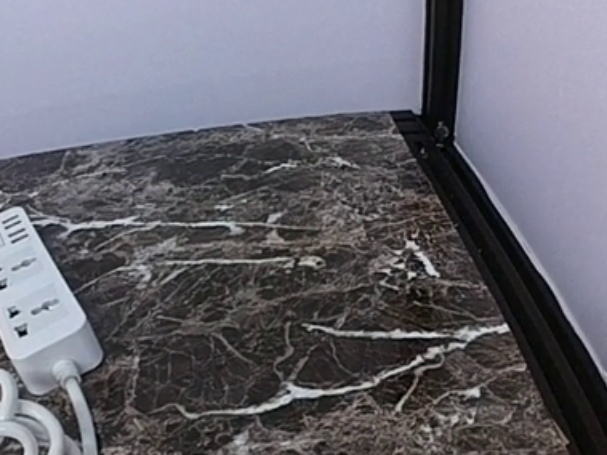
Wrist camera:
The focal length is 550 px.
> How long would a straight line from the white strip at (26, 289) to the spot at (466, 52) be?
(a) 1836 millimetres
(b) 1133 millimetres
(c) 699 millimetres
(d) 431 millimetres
d
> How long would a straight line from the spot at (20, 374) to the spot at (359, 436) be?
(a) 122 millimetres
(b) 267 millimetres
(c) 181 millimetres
c
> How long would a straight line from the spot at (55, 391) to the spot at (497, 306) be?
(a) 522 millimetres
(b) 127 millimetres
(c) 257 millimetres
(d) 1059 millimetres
c
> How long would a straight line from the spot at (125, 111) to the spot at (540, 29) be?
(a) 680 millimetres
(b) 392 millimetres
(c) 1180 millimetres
b
